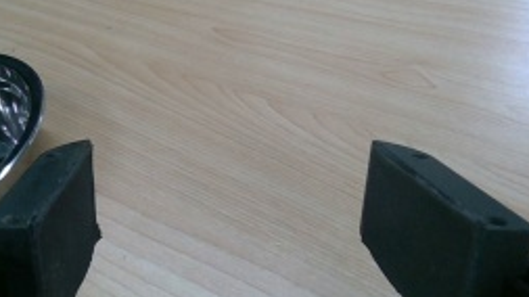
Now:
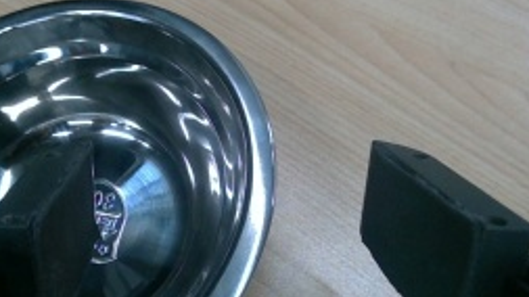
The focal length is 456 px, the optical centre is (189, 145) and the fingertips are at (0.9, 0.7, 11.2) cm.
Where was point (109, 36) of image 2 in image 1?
out of view
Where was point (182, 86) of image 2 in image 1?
[20, 100]
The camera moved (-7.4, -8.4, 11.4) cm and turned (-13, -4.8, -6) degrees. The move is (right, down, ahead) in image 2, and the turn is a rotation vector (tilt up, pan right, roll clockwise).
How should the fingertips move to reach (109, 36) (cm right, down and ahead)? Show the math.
Match in image 1: out of view, so can't triangulate
Depth by eye: about 16.3 cm
Right of the camera = (x - centre x) * depth / focal length = (109 - 189) * 16.3 / 456 = -2.9 cm
Down from the camera = (y - centre y) * depth / focal length = (36 - 145) * 16.3 / 456 = -3.9 cm
From the fingertips = (right, down, depth) - fingertips = (-2.9, -3.9, 16.3) - (0.9, 0.7, 11.2) = (-3.8, -4.6, 5.1) cm
Would the fingertips close on that exact spot? no
